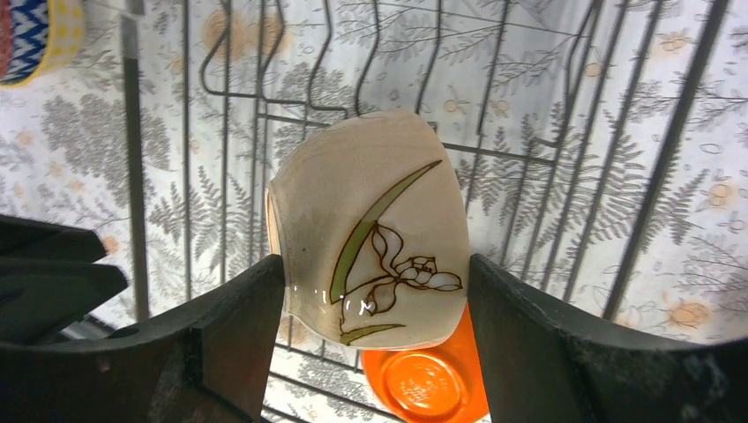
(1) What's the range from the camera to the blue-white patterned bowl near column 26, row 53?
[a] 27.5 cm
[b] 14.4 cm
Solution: [a] 27.5 cm
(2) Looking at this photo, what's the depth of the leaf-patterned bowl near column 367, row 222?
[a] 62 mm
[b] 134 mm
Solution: [b] 134 mm
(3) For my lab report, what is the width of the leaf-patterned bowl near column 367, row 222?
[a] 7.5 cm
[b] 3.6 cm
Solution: [a] 7.5 cm
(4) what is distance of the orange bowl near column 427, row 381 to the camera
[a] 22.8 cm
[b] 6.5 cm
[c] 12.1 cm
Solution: [a] 22.8 cm
